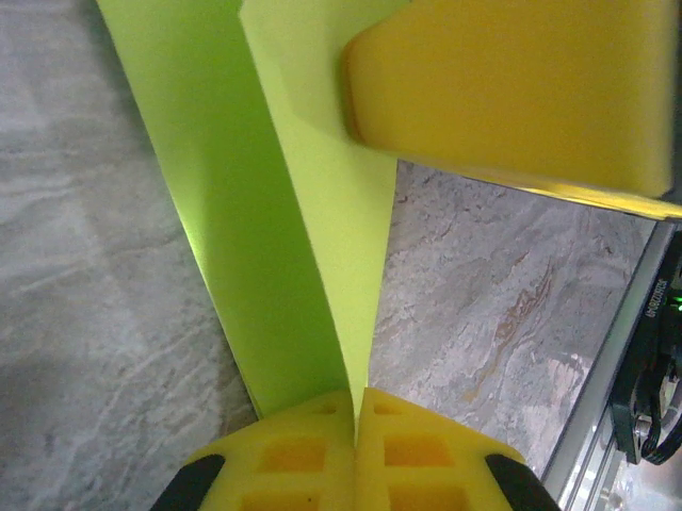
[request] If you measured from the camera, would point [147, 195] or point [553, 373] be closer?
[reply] point [147, 195]
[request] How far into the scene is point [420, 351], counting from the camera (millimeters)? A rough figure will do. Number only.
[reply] 116
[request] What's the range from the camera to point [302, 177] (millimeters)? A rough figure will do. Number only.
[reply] 63
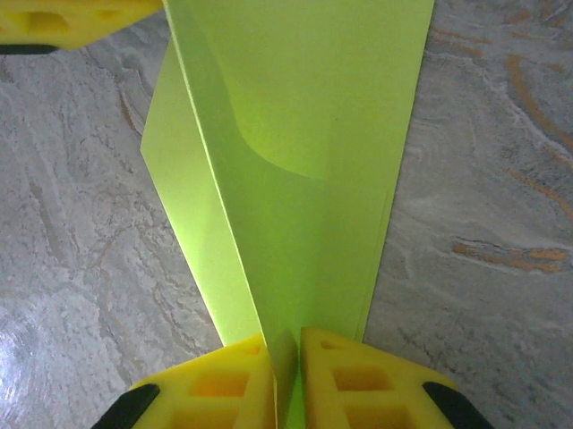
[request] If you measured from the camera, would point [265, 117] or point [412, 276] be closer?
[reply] point [412, 276]
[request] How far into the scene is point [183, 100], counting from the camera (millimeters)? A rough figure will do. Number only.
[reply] 125
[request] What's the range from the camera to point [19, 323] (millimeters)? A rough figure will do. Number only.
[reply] 143
